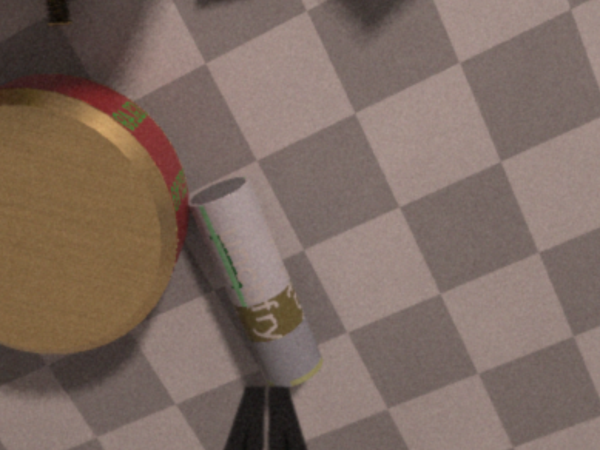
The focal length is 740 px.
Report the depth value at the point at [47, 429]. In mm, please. Roughly 280 mm.
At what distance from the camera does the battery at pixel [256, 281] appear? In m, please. Looks like 0.235 m.
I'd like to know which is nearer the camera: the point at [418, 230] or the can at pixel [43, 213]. The can at pixel [43, 213] is nearer.
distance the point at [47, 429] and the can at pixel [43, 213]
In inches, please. ~4.3 in
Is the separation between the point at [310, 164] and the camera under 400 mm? yes
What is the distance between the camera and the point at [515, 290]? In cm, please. Roughly 25.9 cm from the viewpoint.
